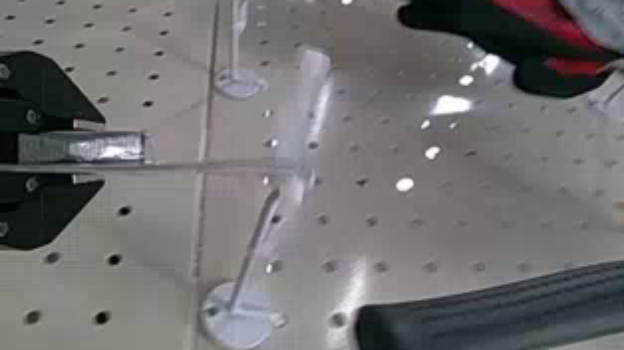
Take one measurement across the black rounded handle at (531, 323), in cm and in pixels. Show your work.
Actual span ≈ 2.1 cm
Edges: (524, 281), (536, 349)
Span in pixels = √((536 - 524)² + (349 - 281)²) = 69 px
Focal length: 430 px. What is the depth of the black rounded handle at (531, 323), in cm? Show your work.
Depth = focal length · actual span / span in pixels = 430 · 2.1 / 69 = 13.1 cm
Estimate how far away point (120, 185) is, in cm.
24.2
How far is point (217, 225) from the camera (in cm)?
23.5
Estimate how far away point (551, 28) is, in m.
0.26
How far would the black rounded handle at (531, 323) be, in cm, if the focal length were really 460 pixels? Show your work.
Depth = focal length · actual span / span in pixels = 460 · 2.1 / 69 = 14.0 cm
